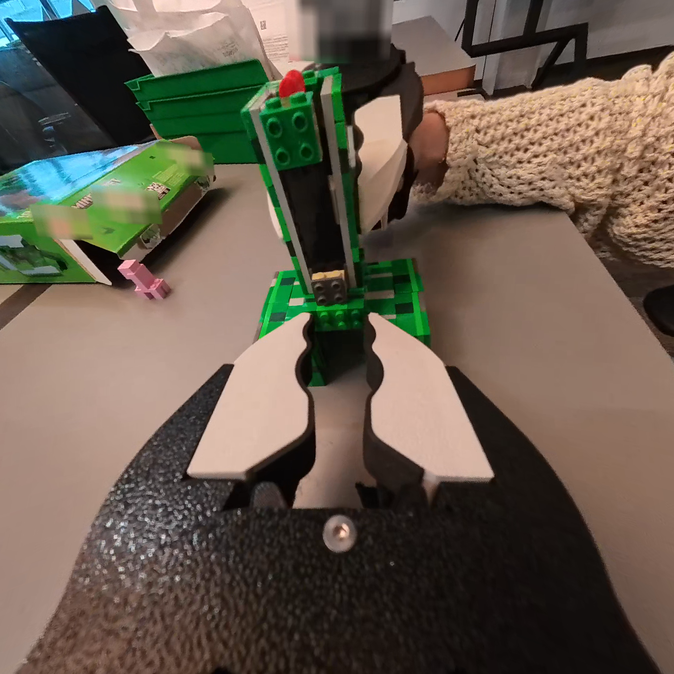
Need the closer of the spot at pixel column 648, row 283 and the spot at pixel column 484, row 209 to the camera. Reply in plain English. Of the two, the spot at pixel column 648, row 283 and the spot at pixel column 484, row 209, the one nearest the camera is the spot at pixel column 484, row 209.
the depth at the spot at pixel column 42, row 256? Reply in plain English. The spot at pixel column 42, row 256 sits 11.9 inches from the camera.
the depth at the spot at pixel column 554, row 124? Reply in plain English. The range from the camera to the spot at pixel column 554, row 124 is 9.1 inches.
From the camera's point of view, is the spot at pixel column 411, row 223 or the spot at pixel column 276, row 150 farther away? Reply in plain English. Of the spot at pixel column 276, row 150 and the spot at pixel column 411, row 223, the one with the larger depth is the spot at pixel column 411, row 223.
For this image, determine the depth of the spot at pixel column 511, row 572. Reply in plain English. The camera sees the spot at pixel column 511, row 572 at a depth of 1.8 inches.
